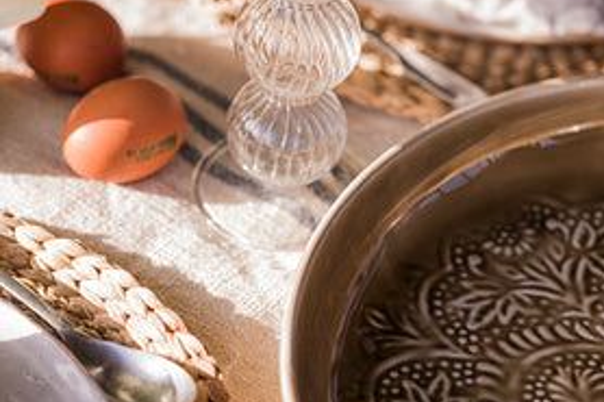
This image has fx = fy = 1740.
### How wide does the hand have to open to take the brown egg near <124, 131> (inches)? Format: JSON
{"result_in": 1.8}

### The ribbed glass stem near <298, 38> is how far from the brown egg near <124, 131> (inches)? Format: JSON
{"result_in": 3.8}

